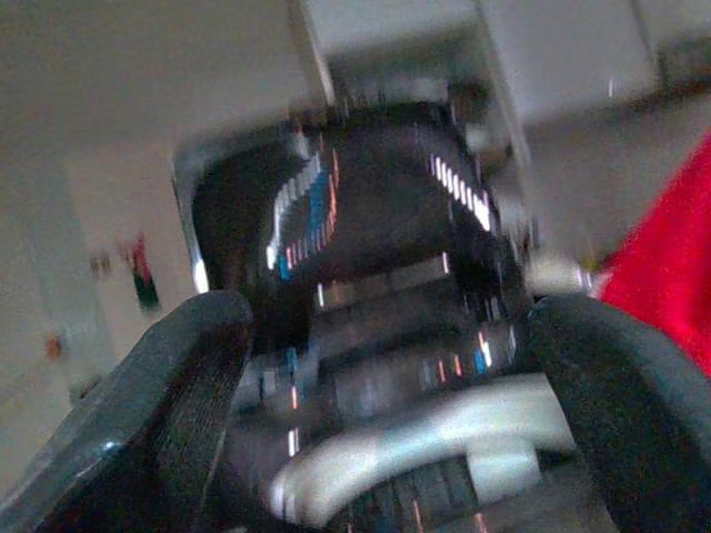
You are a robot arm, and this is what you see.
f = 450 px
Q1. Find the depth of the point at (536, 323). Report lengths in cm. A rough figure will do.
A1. Approx. 10 centimeters.

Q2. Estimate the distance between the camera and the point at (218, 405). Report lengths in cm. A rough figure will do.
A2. Approx. 8 centimeters.

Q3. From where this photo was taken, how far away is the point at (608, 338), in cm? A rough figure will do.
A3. Approx. 8 centimeters.

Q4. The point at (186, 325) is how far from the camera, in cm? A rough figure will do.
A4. Approx. 8 centimeters.

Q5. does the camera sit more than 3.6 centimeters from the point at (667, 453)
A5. Yes.

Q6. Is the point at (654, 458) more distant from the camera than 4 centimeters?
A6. Yes.

